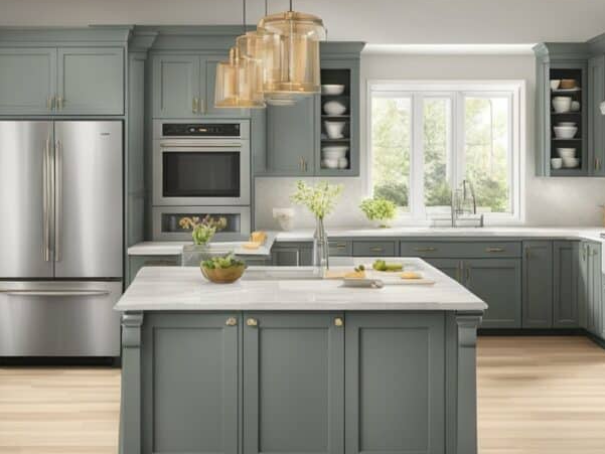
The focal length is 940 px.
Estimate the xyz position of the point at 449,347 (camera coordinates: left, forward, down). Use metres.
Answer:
(-0.61, 3.95, 0.51)

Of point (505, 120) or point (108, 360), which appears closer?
point (108, 360)

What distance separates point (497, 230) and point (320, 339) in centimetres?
424

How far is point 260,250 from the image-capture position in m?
6.63

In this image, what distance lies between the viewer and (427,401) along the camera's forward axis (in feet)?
13.0

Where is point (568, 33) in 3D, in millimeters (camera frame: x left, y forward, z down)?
(-2186, 7838, -1592)

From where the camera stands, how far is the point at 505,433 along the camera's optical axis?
4926 mm

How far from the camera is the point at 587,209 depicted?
8.30 m

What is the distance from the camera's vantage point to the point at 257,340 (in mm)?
3936

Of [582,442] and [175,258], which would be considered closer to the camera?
[582,442]

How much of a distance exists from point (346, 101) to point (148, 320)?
4162 millimetres

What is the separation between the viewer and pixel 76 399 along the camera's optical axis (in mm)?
5666

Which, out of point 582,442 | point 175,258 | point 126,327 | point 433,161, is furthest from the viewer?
point 433,161

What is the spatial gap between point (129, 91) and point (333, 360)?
349 cm

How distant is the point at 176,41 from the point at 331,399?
3879 millimetres

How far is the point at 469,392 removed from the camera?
12.8 ft

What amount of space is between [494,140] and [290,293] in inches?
188

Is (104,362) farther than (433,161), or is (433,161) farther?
(433,161)

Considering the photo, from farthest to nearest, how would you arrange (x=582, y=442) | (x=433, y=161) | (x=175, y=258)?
(x=433, y=161)
(x=175, y=258)
(x=582, y=442)

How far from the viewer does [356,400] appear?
156 inches

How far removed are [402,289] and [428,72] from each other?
437cm

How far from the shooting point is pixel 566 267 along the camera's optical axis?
7.65 meters

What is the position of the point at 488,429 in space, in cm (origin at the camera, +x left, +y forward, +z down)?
(-98, 500, 107)
